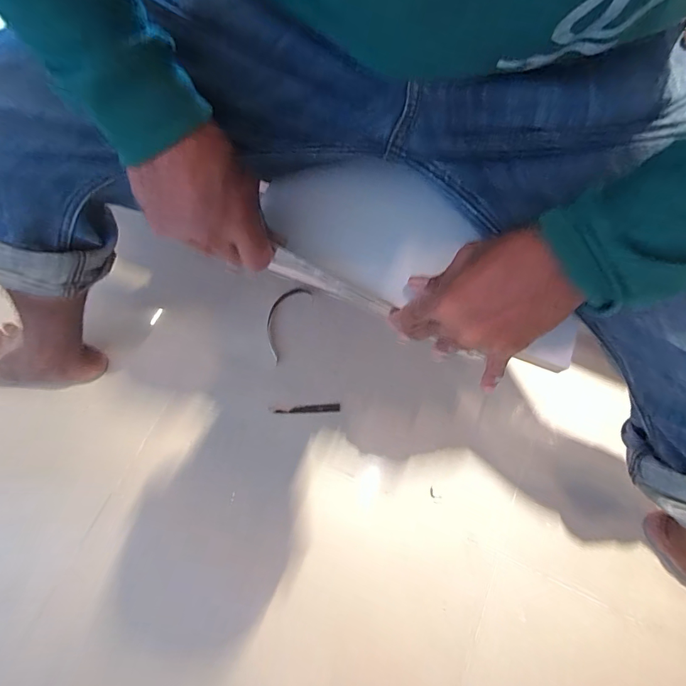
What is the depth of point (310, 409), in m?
0.67
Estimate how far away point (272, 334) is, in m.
0.72
